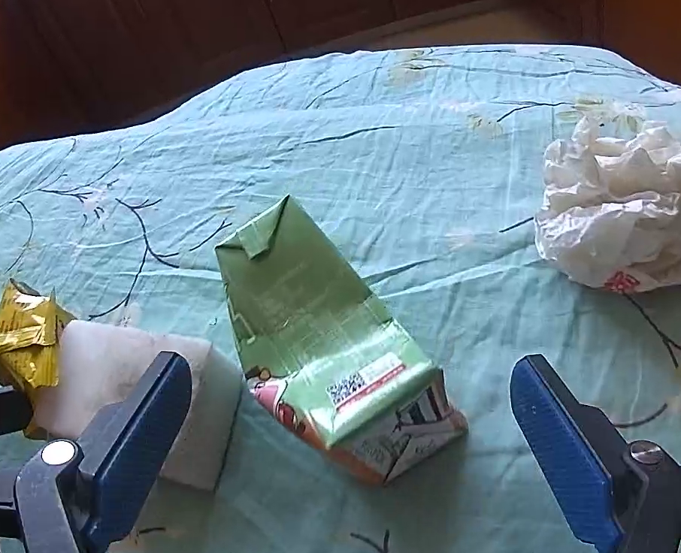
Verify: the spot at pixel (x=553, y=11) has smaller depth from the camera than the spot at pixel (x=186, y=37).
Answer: yes
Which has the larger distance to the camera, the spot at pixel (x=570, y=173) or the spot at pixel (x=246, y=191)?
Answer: the spot at pixel (x=246, y=191)
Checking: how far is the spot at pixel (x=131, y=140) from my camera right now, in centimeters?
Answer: 31.7 cm
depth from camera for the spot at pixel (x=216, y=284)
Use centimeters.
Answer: 20.0 cm
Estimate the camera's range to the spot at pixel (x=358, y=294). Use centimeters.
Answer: 13.2 cm
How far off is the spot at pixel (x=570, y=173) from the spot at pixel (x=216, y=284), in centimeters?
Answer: 14.9 cm
